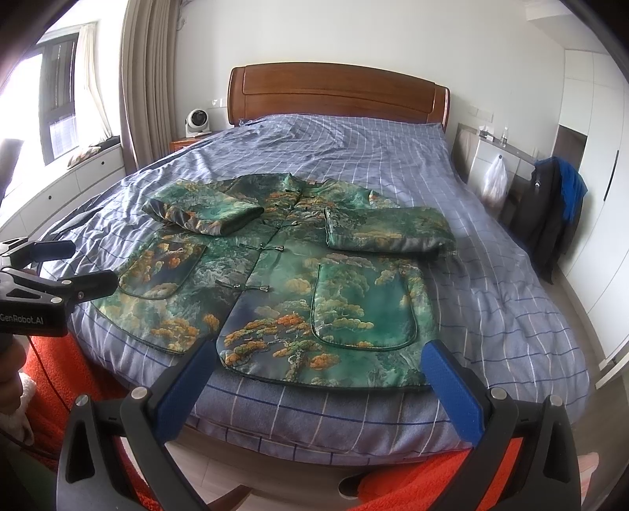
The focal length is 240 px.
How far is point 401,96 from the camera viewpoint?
4.852ft

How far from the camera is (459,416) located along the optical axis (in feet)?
0.212

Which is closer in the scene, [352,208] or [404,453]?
[404,453]

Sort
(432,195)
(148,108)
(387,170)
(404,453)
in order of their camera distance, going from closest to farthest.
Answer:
(404,453), (432,195), (387,170), (148,108)

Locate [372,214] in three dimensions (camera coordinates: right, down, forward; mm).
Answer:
(108, -111, 468)

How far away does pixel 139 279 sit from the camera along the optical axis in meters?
0.312

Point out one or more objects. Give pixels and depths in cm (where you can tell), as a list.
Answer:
- jacket (299,275): 33.4 cm
- orange rug (413,484)

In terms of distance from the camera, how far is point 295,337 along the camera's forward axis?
10.19 inches

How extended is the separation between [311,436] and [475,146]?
6.687ft

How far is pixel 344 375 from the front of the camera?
22.5 centimetres

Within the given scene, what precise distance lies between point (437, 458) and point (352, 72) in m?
2.138

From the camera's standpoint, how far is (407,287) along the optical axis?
32.7 cm

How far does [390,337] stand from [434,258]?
0.213m

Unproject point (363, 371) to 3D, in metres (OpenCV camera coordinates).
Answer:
(0.046, 0.105, 0.229)

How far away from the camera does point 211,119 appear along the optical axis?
2.103 m

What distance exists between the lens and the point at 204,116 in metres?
2.024

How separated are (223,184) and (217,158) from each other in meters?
0.412

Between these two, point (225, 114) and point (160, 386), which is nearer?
point (160, 386)
